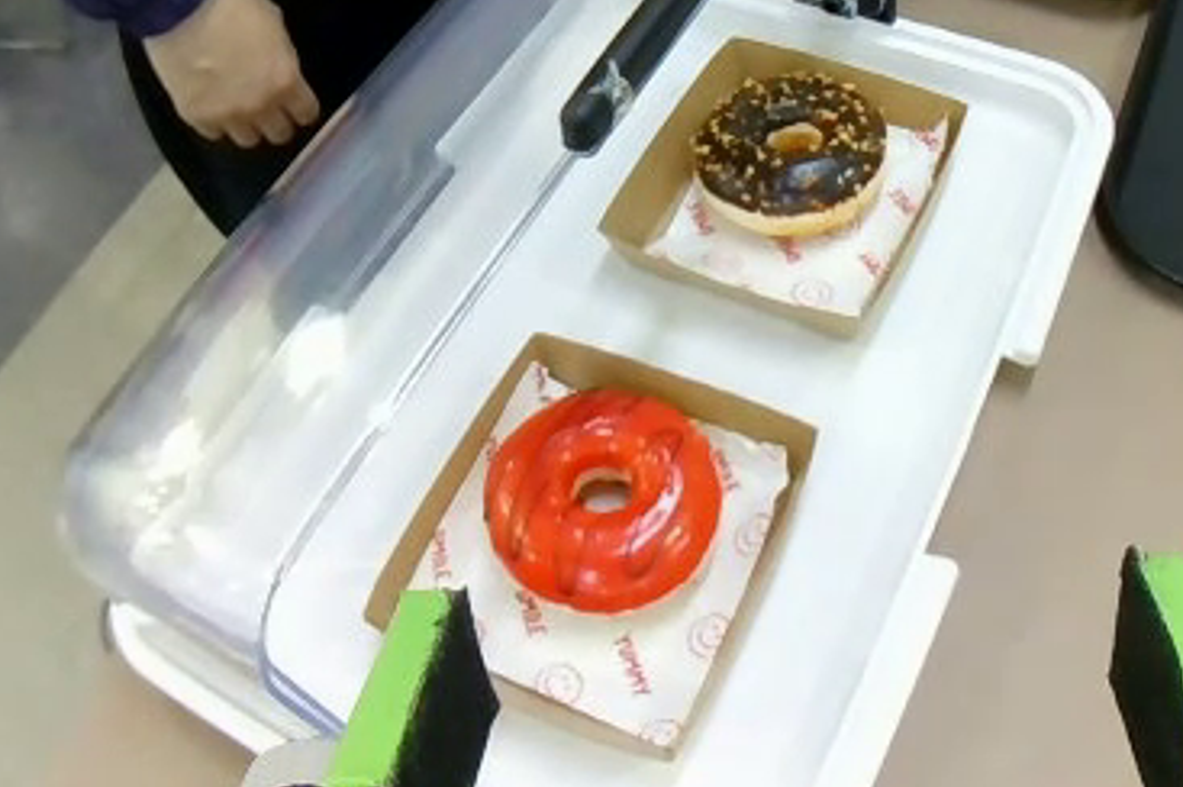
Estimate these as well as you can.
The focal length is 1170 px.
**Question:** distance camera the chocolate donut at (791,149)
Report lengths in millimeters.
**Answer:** around 552 mm

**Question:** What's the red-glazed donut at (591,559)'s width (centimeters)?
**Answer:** around 8.9 cm

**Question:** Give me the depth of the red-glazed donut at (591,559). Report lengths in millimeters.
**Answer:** around 418 mm

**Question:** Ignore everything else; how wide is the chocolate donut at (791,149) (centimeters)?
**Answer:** around 9.0 cm

